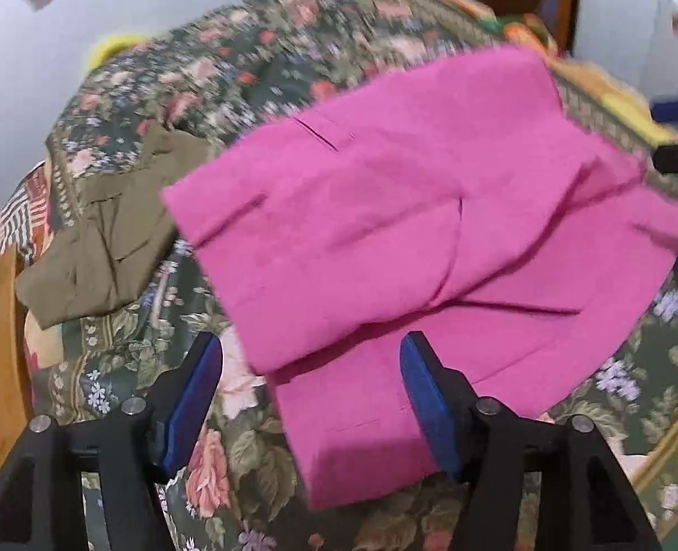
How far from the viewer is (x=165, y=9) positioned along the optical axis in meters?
0.91

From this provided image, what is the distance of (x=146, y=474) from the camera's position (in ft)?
0.18

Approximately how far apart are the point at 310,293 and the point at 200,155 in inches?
9.92

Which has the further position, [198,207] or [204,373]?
[198,207]

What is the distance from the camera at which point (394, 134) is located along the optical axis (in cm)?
19.5

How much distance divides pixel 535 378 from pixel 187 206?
20.0 cm

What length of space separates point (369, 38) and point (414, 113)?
0.22 m

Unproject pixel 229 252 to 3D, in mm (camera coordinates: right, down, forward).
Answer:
(-57, -12, 173)

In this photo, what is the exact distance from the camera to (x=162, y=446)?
0.06 metres

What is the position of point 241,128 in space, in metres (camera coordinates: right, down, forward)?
(-0.093, -0.141, 0.299)

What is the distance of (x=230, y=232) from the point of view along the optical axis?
0.18 metres

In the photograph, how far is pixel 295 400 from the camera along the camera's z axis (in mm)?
150

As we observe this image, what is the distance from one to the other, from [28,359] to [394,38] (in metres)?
0.60

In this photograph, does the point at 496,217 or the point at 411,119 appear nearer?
the point at 496,217

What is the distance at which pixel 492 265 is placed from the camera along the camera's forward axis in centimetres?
15.9

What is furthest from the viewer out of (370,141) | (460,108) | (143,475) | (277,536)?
(460,108)

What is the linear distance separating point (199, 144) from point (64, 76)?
1.19 meters

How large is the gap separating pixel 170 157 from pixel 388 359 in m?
0.36

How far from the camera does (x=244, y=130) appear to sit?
0.982ft

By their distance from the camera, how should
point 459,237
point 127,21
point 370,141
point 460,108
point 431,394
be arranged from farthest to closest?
point 127,21 → point 460,108 → point 370,141 → point 459,237 → point 431,394

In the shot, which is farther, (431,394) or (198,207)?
(198,207)

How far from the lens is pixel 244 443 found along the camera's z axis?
6.07 inches

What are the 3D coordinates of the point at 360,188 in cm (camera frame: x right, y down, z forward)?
(1.2, -4.5, 17.5)
